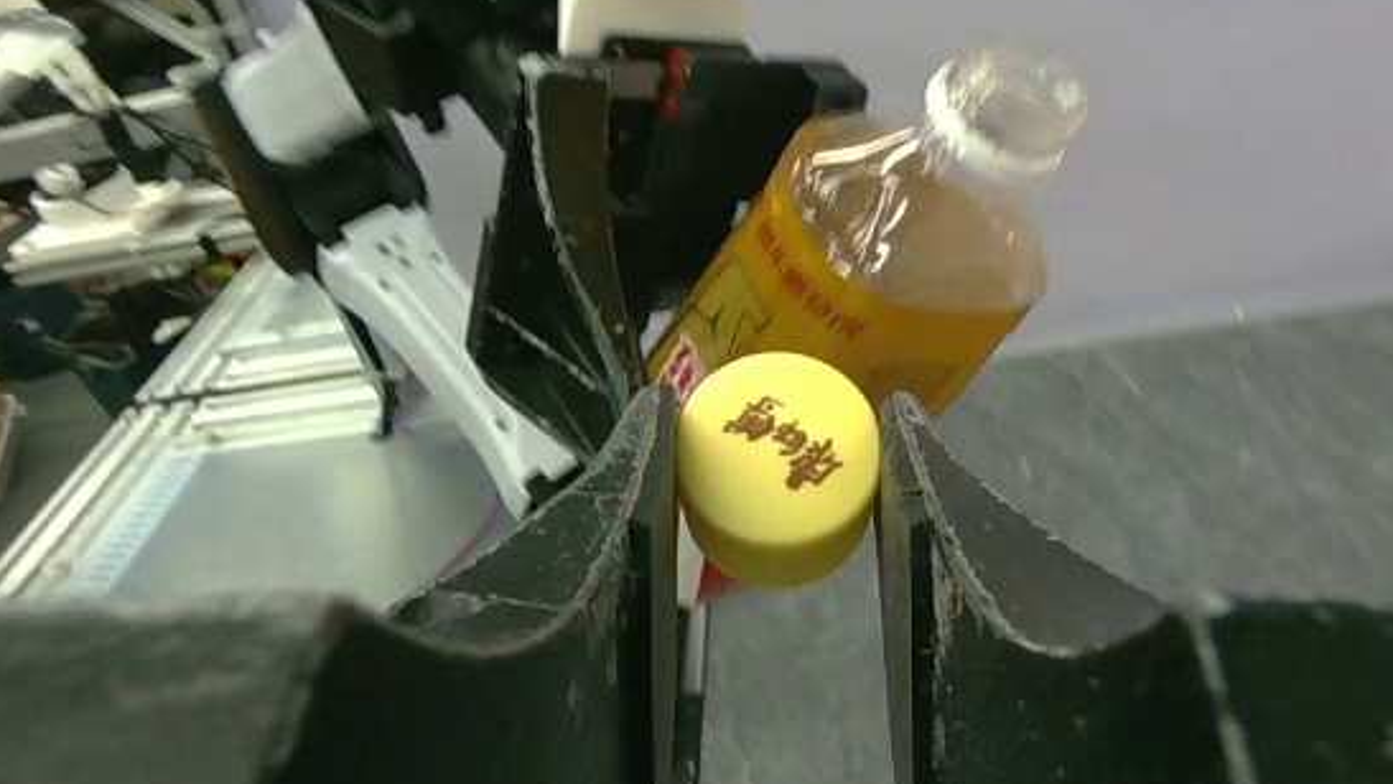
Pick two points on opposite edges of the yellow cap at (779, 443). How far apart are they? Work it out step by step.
True size ≈ 3.2 cm
Edge pixels: (779, 352), (779, 586)
Size in pixels = 586 - 352 = 234 px
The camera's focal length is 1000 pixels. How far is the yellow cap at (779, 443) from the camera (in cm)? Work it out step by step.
Depth = focal length · true size / size in pixels = 1000 · 3.2 / 234 = 13.7 cm
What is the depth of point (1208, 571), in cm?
61.3
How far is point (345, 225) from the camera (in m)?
0.57
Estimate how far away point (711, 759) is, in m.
0.56
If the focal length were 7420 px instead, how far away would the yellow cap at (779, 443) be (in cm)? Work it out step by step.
Depth = focal length · true size / size in pixels = 7420 · 3.2 / 234 = 101.5 cm
